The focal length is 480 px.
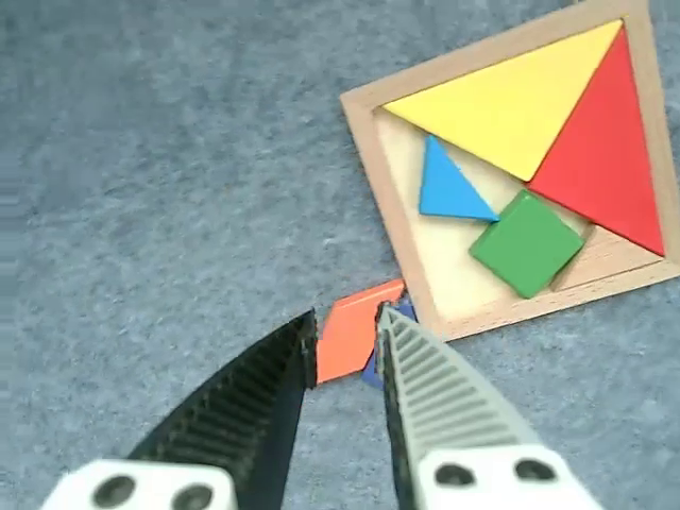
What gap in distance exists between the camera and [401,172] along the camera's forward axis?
0.684 feet

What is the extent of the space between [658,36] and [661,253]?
89 mm

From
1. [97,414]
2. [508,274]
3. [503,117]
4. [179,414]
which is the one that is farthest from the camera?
[97,414]

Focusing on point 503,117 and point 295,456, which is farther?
point 295,456

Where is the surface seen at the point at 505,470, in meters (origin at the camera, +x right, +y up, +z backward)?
(0.025, -0.032, -0.073)

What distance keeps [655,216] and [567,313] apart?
57 millimetres

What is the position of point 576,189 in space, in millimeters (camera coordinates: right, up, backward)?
(98, 28, -201)

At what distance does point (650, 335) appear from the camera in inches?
9.08

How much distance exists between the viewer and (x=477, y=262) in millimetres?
221

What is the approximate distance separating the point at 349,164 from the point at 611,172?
0.357 ft

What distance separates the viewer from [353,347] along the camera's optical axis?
23.0 centimetres

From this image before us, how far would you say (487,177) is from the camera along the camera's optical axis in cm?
20.8

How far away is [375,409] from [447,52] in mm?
173

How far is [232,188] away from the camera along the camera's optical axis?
0.217 meters

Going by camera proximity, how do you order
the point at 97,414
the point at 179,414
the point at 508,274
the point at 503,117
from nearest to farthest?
the point at 179,414 → the point at 503,117 → the point at 508,274 → the point at 97,414

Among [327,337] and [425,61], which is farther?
[327,337]

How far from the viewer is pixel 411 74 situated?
19.1cm

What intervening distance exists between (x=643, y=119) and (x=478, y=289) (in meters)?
0.095

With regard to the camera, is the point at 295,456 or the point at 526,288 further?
the point at 295,456

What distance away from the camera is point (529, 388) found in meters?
0.242

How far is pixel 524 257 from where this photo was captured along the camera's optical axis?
0.693ft

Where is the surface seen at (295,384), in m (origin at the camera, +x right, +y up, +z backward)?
(-0.011, -0.031, -0.116)

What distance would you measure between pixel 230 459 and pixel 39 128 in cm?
19.4
